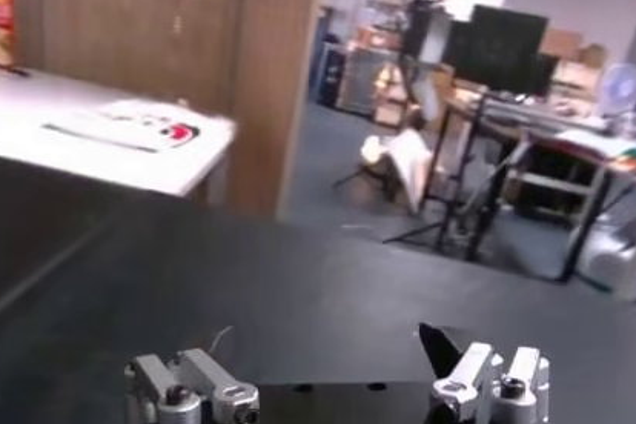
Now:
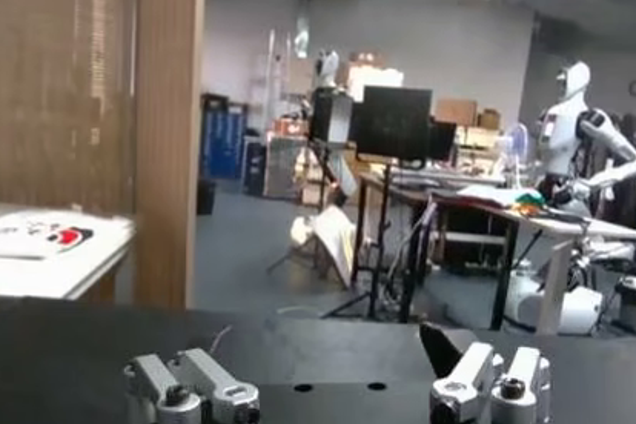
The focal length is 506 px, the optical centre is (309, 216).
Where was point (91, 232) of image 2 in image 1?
[198, 130]
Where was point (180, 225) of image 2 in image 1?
[280, 132]
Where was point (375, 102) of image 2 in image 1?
[484, 24]
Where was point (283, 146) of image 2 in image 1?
[363, 58]
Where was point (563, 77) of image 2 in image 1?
out of view
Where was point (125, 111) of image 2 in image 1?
[231, 4]
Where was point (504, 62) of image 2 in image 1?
out of view
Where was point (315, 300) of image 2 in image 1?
[382, 221]
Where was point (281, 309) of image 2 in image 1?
[347, 225]
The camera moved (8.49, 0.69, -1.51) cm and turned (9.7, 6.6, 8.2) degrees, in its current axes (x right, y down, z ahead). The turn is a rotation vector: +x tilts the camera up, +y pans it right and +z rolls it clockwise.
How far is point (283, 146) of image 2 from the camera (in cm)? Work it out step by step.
Match in image 1: (363, 58)
Lens distortion: small
Without the rotation = (363, 58) rotated by (-9.7, -6.6, -8.2) degrees = (288, 147)
Parallax in x = 288 - 283 = 5 px, too small to triangulate
Depth by eye ≈ 650.4 cm
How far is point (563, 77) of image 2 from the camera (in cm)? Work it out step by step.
Match in image 1: out of view, so can't triangulate
Depth by eye ≈ 276.5 cm
